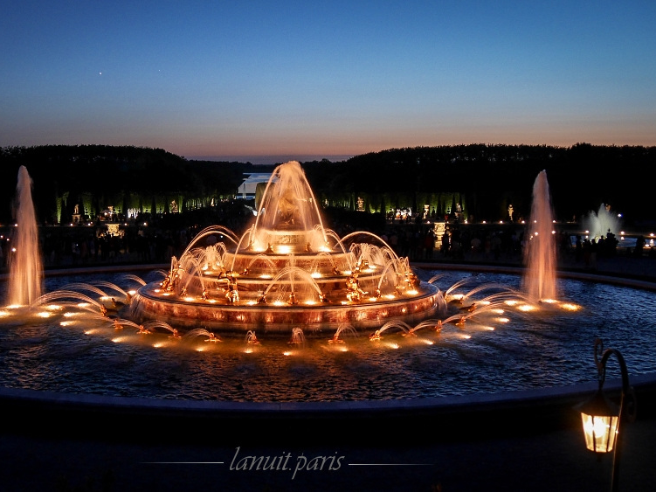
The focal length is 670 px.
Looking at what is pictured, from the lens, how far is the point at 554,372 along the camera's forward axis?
13.4 metres

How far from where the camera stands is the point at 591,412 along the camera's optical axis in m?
5.71

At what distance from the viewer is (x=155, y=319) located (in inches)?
692

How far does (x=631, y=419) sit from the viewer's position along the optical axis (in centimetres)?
622

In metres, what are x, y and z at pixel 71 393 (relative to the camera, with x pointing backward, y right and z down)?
(-10.58, -4.15, 2.39)

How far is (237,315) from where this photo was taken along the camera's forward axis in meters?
16.6

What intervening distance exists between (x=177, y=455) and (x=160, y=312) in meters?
9.21

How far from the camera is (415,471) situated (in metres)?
8.48

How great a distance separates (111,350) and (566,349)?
402 inches

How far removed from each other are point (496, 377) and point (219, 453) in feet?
20.6

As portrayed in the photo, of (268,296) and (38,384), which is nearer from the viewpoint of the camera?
(38,384)

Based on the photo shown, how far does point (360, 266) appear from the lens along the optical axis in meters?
19.9

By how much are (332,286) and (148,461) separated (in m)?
10.6

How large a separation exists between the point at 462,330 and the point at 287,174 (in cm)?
871

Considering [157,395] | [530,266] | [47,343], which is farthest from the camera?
[530,266]

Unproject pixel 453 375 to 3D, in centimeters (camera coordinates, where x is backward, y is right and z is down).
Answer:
(-1317, 244, 251)

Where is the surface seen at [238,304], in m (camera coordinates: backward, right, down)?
(-17.12, -2.32, 1.51)

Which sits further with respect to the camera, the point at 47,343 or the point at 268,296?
the point at 268,296

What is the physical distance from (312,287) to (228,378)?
6289mm

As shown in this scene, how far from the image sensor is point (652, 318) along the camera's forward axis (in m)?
19.0

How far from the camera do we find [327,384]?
40.6 ft

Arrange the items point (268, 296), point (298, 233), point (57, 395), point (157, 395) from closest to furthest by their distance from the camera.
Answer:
1. point (57, 395)
2. point (157, 395)
3. point (268, 296)
4. point (298, 233)

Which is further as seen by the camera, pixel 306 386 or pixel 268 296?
pixel 268 296
